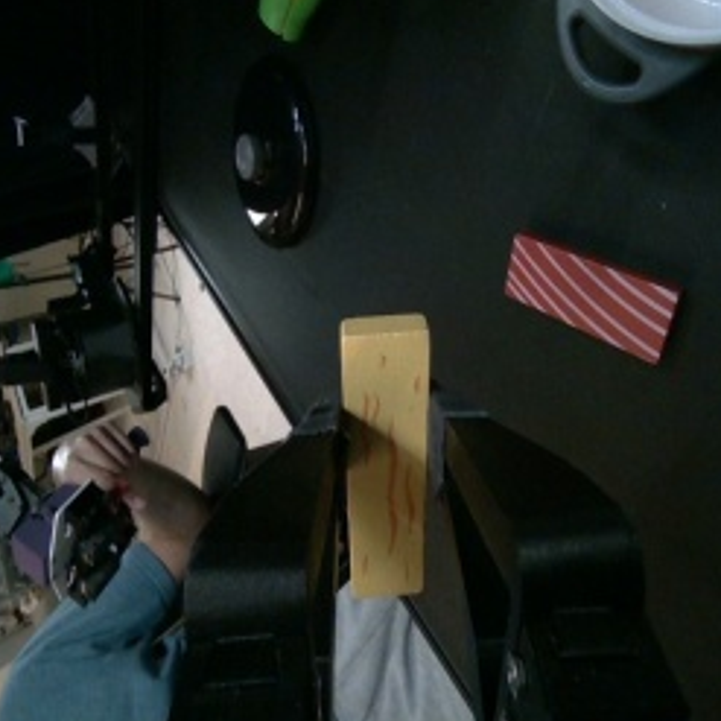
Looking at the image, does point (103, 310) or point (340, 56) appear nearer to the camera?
point (340, 56)

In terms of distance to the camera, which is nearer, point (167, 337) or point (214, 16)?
point (214, 16)

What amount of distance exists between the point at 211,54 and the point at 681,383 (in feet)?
1.432

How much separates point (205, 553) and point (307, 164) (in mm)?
297

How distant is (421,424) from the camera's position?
0.427ft

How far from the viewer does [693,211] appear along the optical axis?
0.584 feet

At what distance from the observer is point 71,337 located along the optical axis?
0.640 meters

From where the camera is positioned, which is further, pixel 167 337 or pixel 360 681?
pixel 167 337

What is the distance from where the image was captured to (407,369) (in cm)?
12.6

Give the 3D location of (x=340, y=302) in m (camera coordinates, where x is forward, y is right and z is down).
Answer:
(0.355, -0.016, -0.034)

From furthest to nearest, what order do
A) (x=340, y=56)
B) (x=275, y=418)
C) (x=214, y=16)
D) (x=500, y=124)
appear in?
(x=275, y=418)
(x=214, y=16)
(x=340, y=56)
(x=500, y=124)

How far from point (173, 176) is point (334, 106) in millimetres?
317

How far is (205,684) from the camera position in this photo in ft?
0.221

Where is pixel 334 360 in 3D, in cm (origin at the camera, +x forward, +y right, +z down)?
(37.4, -2.1, 0.0)

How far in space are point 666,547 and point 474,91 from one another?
0.625 feet

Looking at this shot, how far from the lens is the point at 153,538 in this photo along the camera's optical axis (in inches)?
26.24

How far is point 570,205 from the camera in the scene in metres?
0.213

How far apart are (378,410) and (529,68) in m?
0.162

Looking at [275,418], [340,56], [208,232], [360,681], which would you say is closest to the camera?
[340,56]

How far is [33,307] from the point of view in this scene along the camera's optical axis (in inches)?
96.33

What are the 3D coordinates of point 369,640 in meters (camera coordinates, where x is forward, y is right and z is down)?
(0.616, 0.012, 0.283)

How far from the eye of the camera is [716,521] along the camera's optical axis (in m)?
0.191

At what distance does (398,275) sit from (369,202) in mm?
44
